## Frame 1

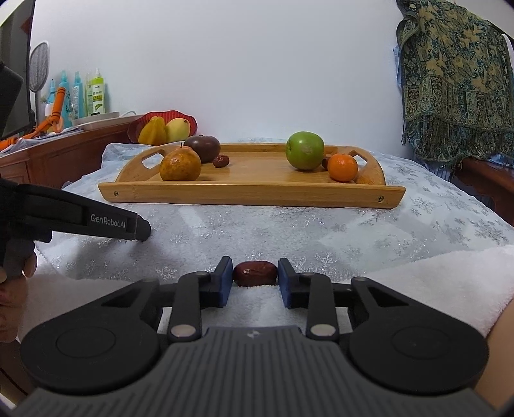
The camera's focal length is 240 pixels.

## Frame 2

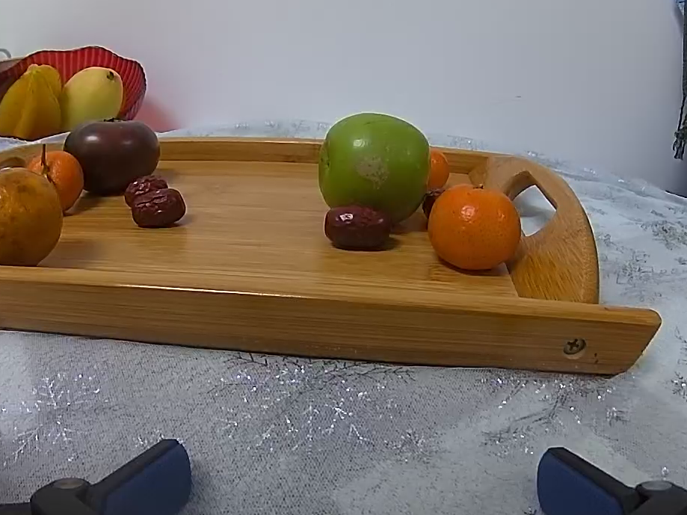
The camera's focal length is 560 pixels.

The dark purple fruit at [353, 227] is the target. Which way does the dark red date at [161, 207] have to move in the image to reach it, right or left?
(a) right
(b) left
a
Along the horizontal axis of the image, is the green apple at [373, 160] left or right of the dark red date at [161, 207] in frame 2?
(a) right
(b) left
a
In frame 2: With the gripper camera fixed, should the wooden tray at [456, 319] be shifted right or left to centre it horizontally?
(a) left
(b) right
a
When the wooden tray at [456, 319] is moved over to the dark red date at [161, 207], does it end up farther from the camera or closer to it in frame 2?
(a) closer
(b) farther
b
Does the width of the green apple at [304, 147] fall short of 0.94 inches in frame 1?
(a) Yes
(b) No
b
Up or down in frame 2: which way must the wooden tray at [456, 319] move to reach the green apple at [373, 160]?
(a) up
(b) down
a
